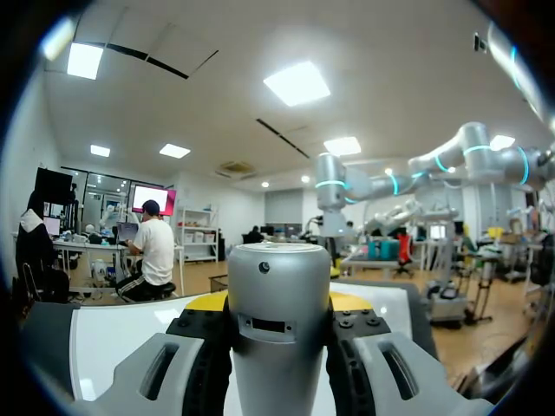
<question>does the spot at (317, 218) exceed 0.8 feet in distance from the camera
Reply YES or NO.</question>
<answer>YES</answer>
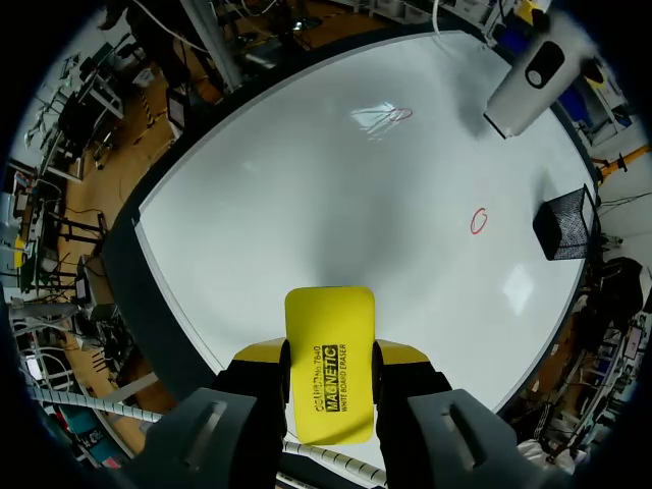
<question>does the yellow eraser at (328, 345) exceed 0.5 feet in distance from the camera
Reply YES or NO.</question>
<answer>NO</answer>
